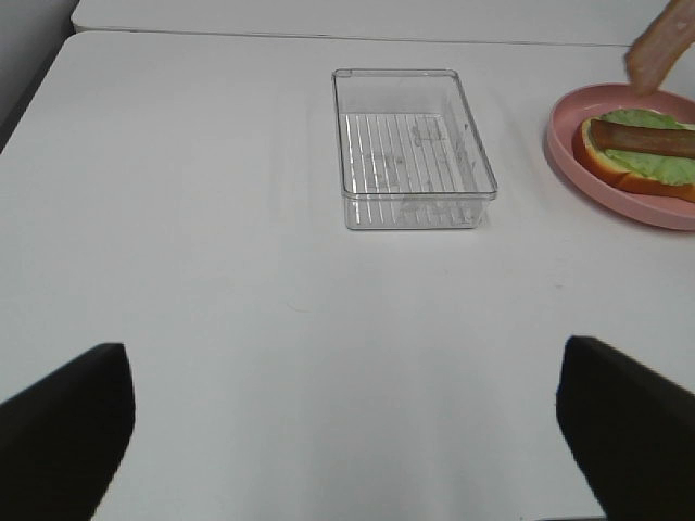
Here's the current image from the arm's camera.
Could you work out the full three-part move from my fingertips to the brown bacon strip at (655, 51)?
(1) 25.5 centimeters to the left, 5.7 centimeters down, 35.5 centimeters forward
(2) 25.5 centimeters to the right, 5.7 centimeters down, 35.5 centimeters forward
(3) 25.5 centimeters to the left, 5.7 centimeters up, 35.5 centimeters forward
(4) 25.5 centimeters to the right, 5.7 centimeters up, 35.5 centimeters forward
4
